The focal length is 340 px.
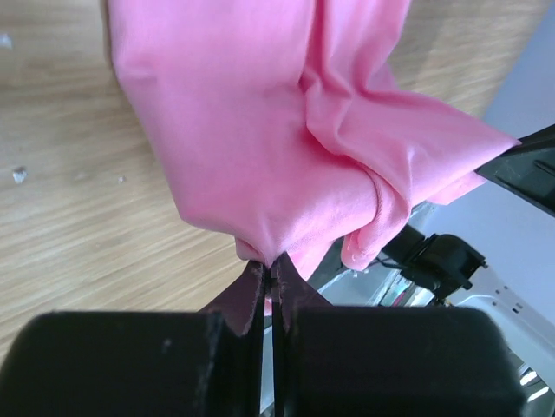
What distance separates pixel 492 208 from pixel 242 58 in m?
0.727

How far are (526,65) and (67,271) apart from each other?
0.735 metres

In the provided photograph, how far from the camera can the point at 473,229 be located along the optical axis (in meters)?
0.770

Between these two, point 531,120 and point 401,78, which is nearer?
point 401,78

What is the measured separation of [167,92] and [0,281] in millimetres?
123

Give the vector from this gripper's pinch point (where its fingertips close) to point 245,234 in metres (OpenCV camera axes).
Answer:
(-0.010, -0.008, -0.013)

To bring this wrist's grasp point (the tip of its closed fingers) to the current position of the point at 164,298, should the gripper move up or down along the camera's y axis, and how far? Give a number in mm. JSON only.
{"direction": "down", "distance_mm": 51}

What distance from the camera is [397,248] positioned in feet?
1.704

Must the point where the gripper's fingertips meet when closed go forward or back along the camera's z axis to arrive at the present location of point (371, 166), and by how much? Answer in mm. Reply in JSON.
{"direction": "forward", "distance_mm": 33}

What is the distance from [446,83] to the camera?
0.418 meters

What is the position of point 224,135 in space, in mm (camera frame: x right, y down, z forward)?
(-29, -40, 181)

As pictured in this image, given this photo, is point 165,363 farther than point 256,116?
No

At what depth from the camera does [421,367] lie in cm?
3.0

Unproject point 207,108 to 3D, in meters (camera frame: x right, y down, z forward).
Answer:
(-0.037, -0.053, 0.176)

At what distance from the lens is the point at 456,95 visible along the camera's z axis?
0.472 metres

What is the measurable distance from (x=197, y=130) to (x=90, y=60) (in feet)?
0.176

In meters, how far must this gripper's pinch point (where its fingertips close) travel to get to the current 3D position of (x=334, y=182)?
0.053

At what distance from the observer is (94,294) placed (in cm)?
21.3

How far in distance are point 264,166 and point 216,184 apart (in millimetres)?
29

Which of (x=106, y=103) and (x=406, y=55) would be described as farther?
(x=406, y=55)

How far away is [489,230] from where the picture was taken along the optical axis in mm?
745

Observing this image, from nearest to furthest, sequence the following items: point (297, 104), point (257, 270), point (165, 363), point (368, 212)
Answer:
point (165, 363) → point (257, 270) → point (368, 212) → point (297, 104)

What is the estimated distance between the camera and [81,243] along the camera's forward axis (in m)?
0.184

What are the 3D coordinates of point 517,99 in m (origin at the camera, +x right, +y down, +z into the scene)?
(0.438, -0.203, 0.616)

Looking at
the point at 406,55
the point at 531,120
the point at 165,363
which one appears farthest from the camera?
the point at 531,120

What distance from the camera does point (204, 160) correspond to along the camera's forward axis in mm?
170

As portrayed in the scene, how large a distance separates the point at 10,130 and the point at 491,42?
529 mm
